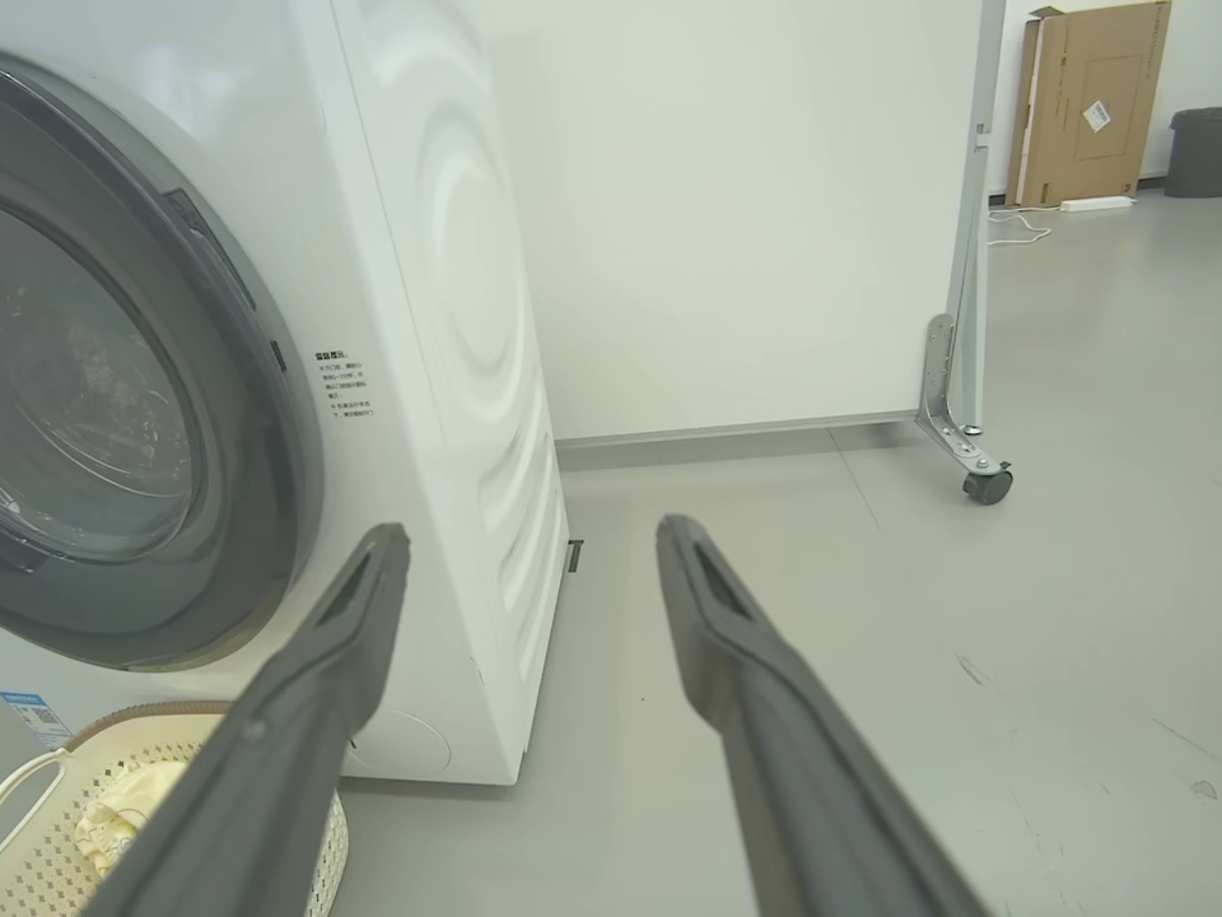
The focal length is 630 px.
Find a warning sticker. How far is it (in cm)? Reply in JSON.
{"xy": [346, 383], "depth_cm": 40.7}
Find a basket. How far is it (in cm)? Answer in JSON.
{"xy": [23, 880], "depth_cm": 51.9}
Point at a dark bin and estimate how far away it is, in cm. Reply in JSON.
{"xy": [1217, 131], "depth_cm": 227.5}
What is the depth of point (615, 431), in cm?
112.8
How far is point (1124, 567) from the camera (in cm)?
73.9
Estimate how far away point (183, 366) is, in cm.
40.4
